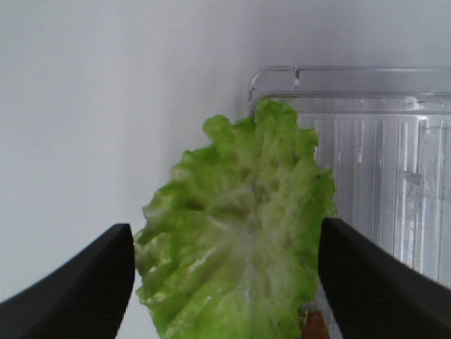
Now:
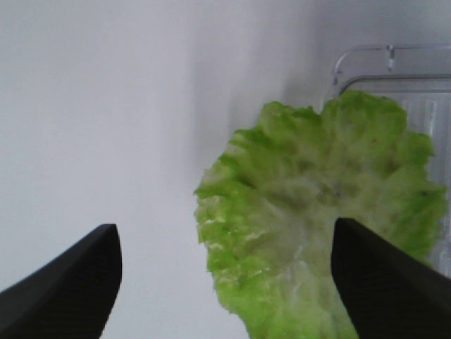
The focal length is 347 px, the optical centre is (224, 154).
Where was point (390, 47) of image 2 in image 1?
[295, 69]
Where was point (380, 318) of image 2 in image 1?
on the gripper
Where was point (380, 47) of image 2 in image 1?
[287, 68]
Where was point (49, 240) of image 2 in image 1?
out of view
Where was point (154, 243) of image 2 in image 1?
hidden
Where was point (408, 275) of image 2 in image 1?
on the gripper
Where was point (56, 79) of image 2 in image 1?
out of view
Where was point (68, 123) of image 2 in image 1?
out of view
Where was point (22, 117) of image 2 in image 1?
out of view
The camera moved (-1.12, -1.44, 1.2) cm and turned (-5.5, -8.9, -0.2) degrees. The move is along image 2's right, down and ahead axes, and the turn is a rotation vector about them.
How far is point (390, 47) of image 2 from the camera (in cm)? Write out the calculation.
Match in image 1: (295, 69)
Lens distortion: small
With the camera's turn undone = (295, 69) rotated by (5.5, 8.9, 0.2) degrees = (357, 28)
Disparity in x = 357 - 390 = -33 px
Pixels from centre = 357 - 224 = 133 px
Depth = (focal length × move right - pixels from centre × move ahead) / disparity = (347 × (-1.12) - 133 × 1.2) / (-33) = (-388.64 - 159.6) / (-33) = -548.24 / (-33) = 16.6 cm
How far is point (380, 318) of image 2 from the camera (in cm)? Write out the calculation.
Match in image 1: it moves with the camera, so can't triangulate
Estimated depth ≈ 9.0 cm
